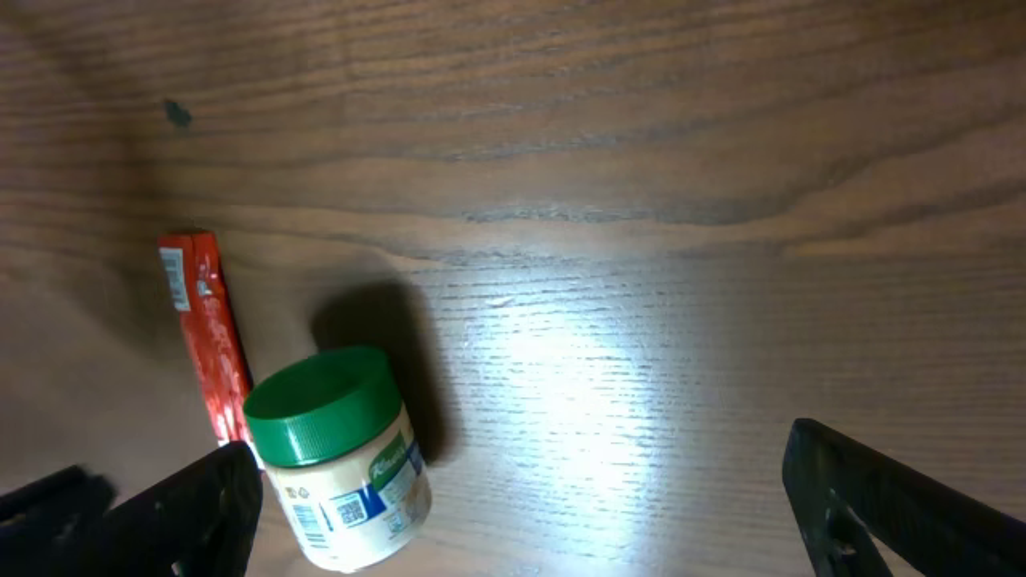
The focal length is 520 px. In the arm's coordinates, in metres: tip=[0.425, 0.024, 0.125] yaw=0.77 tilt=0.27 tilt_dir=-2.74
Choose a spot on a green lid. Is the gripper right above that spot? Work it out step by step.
Green lid: pixel (326, 403)
Spot straight below the gripper: (589, 268)
Offset right in the image ≈ -0.098 m
Offset up in the image ≈ -0.050 m
Image right, in the arm's axes = (cos(yaw), sin(yaw)) = (cos(0.77), sin(0.77)) = (0.718, 0.696)
Image up, in the arm's axes = (-sin(yaw), cos(yaw)) = (-0.696, 0.718)
Move = offset right × image right + offset up × image up = -0.098 × (0.718, 0.696) + (-0.050) × (-0.696, 0.718) = (-0.036, -0.104) m
Goal = tip + move = (0.425, 0.024) + (-0.036, -0.104) = (0.389, -0.080) m
Length of the move = √((-0.036)² + (-0.104)²) = 0.110 m
Lined up (within 0.02 m)? 0.110 ≥ 0.02, so no
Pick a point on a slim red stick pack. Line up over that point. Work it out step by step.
Slim red stick pack: pixel (189, 255)
Spot straight below the gripper: (589, 268)
Offset right in the image ≈ -0.201 m
Offset up in the image ≈ -0.009 m (as if seen from straight overhead; perspective puts the point's pixel above the landing spot)
Image right, in the arm's axes = (cos(yaw), sin(yaw)) = (cos(0.77), sin(0.77)) = (0.718, 0.696)
Image up, in the arm's axes = (-sin(yaw), cos(yaw)) = (-0.696, 0.718)
Move = offset right × image right + offset up × image up = -0.201 × (0.718, 0.696) + (-0.009) × (-0.696, 0.718) = (-0.138, -0.146) m
Goal = tip + move = (0.425, 0.024) + (-0.138, -0.146) = (0.287, -0.122) m
Length of the move = √((-0.138)² + (-0.146)²) = 0.201 m
Lined up already (within 0.02 m)? 0.201 ≥ 0.02, so no
